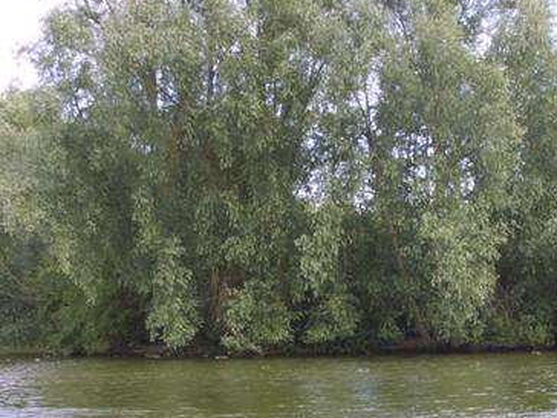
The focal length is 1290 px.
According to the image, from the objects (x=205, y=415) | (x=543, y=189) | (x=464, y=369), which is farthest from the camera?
(x=543, y=189)

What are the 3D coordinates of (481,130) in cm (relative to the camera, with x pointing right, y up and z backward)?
(510, 195, -3322)

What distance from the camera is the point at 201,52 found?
33.0m

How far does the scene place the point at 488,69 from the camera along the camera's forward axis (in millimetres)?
32896

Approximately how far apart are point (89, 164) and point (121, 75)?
3125 mm

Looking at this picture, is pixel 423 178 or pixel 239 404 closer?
pixel 239 404

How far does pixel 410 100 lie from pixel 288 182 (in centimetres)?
414

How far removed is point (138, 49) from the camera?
32.2 metres

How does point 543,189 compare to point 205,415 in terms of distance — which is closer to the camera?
point 205,415

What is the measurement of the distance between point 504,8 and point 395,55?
4.94 metres

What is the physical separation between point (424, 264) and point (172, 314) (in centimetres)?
682

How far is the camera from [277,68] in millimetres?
33593

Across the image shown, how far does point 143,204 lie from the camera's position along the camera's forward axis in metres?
34.1

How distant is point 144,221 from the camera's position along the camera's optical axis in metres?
34.2

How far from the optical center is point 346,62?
107 feet

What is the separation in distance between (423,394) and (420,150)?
11434 millimetres

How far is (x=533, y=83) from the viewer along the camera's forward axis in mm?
35976

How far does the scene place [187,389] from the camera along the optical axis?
85.9 ft

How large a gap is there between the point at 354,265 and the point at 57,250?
835 centimetres

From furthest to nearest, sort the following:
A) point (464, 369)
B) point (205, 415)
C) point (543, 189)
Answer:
point (543, 189)
point (464, 369)
point (205, 415)

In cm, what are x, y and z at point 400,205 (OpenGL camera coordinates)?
(318, 7, -3429)

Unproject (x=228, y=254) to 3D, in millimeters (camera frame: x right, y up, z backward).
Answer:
(-1335, -1229, -34578)

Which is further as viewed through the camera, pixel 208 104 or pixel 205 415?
pixel 208 104
